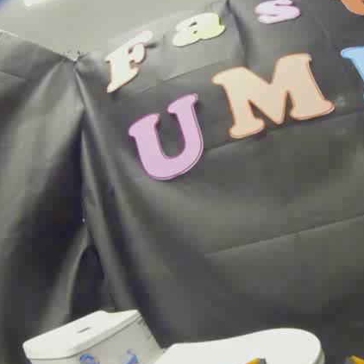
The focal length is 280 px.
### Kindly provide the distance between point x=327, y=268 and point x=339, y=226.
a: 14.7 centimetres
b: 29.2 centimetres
a

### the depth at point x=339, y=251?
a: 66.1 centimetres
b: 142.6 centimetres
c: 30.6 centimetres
a

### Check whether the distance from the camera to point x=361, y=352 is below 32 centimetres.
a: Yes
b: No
b

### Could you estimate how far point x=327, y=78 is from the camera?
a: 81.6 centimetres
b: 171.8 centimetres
a

